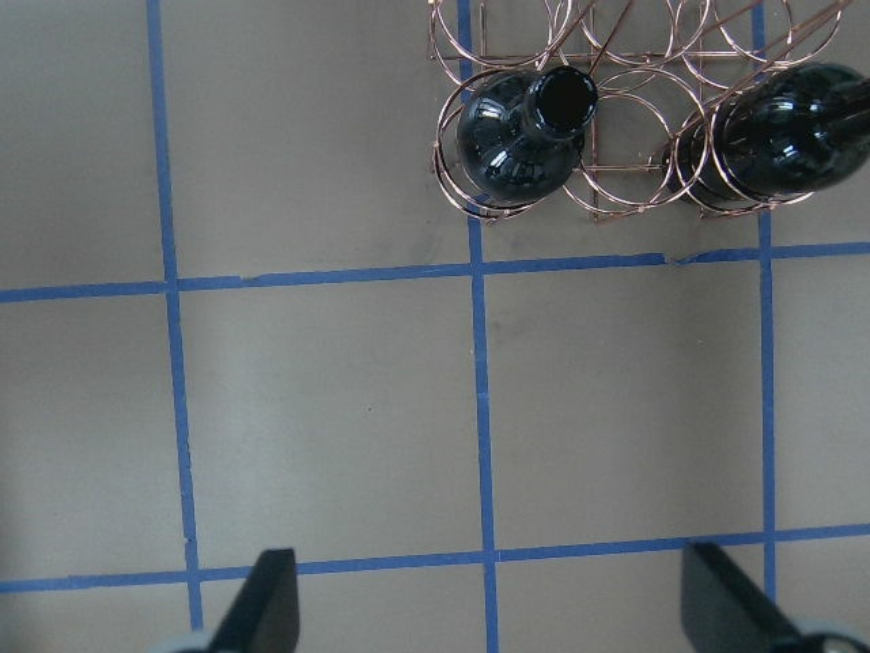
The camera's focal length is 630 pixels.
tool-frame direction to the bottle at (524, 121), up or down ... Up.
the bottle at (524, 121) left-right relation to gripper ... Right.
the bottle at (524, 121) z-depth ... 28 cm.
